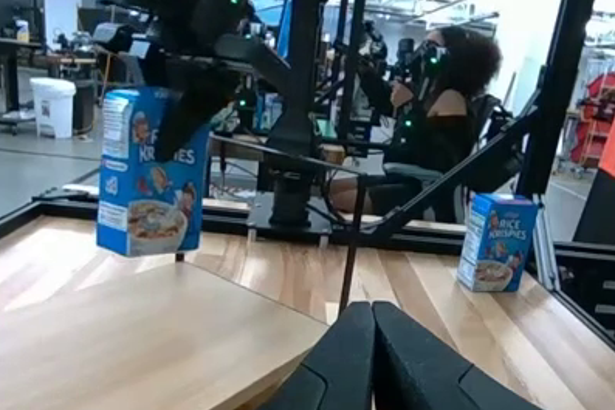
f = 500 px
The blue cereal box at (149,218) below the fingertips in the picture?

no

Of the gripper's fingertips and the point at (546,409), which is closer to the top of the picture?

the gripper's fingertips

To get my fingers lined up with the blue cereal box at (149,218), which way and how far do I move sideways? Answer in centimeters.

15.7 left

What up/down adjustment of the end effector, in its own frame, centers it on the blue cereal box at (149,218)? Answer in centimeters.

6.7 down

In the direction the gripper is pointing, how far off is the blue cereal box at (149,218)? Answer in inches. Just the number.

11.4

